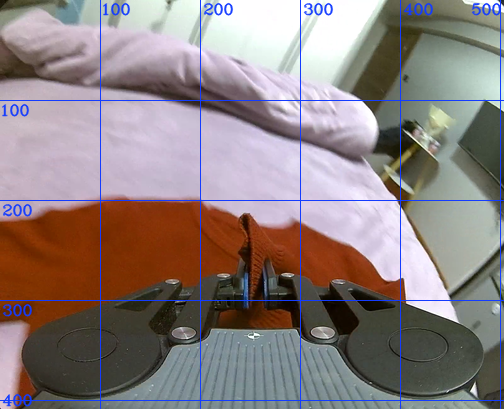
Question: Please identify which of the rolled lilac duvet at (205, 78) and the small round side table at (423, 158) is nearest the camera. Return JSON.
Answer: {"estimate": "rolled lilac duvet"}

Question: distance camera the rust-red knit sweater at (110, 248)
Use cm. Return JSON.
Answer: {"estimate_cm": 22.9}

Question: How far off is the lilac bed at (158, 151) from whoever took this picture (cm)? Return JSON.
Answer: {"estimate_cm": 40.6}

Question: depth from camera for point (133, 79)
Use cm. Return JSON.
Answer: {"estimate_cm": 55.0}

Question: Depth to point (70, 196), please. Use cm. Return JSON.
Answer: {"estimate_cm": 25.3}

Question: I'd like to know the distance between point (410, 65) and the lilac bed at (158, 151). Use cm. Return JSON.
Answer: {"estimate_cm": 316.0}

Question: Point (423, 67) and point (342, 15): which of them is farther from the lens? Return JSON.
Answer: {"estimate": "point (423, 67)"}

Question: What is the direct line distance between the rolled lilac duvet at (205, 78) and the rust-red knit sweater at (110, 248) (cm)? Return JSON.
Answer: {"estimate_cm": 55.8}

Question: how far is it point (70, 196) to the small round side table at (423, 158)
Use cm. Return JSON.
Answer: {"estimate_cm": 242.5}

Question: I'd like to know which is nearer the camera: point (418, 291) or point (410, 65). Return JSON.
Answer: {"estimate": "point (418, 291)"}

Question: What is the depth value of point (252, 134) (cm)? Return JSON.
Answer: {"estimate_cm": 62.2}

